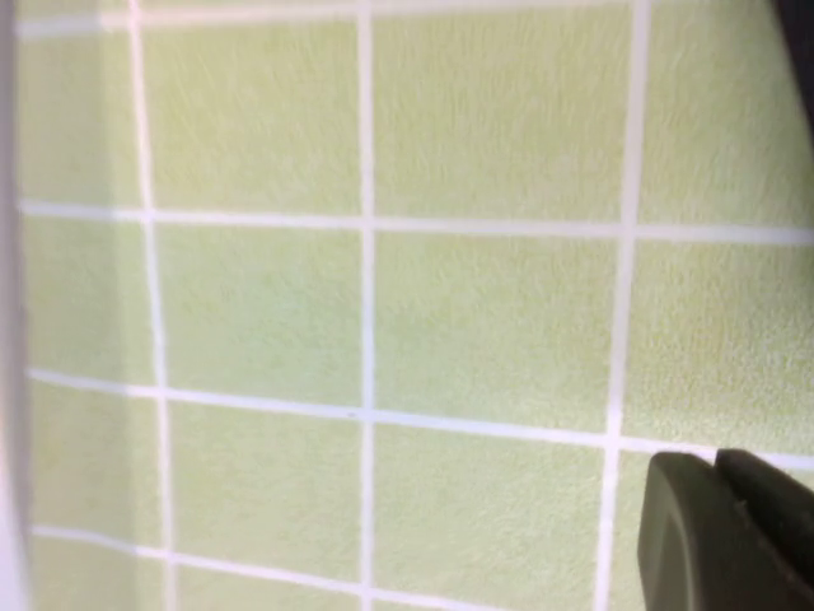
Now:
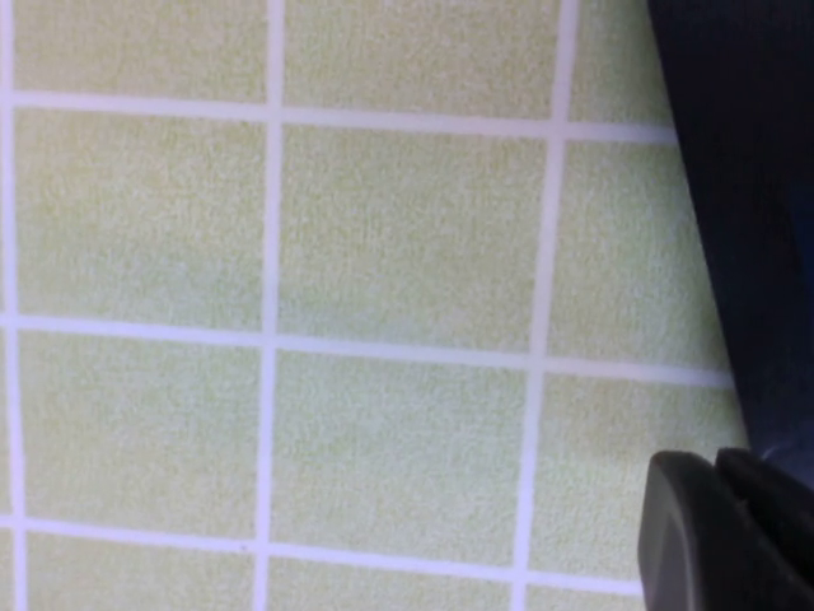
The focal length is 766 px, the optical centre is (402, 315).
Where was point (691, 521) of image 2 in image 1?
on the gripper
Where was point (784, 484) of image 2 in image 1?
on the gripper
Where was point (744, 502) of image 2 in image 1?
on the gripper
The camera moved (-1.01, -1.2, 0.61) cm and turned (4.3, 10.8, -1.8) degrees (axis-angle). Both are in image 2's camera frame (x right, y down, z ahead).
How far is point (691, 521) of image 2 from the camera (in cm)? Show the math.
Same point in image 1: it moves with the camera, so can't triangulate
Depth by eye: about 8.9 cm
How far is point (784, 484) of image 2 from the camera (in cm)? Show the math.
Same point in image 1: it moves with the camera, so can't triangulate
Depth by eye: about 9.9 cm
